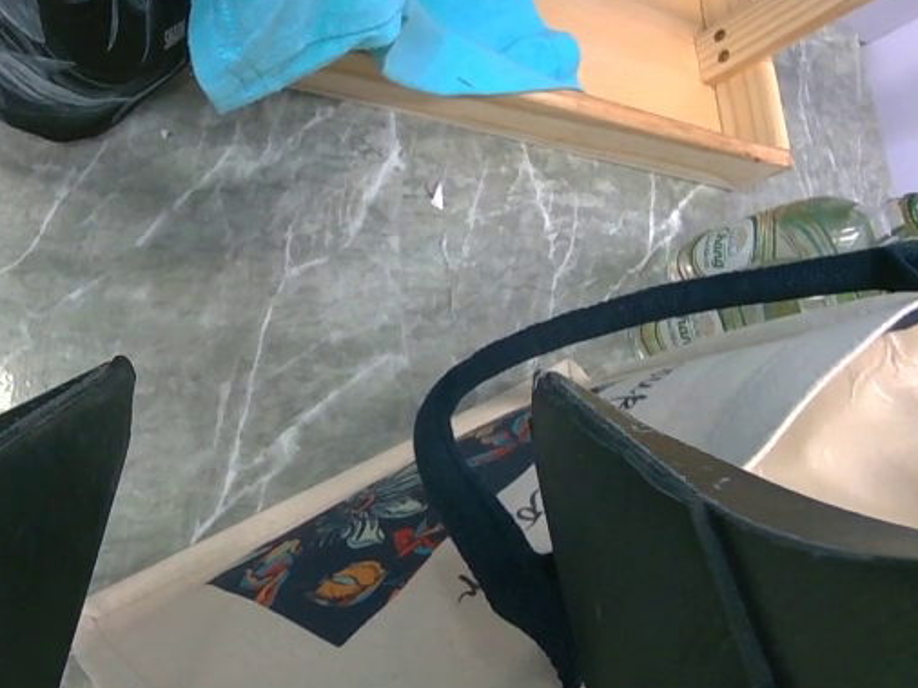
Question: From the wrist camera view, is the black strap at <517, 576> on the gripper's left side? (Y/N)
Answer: N

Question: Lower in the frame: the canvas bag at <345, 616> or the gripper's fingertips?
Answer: the canvas bag at <345, 616>

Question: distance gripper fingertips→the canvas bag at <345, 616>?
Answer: 4.2 inches

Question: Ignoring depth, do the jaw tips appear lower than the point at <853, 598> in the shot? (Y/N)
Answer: N

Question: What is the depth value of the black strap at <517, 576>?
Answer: 5.5 inches

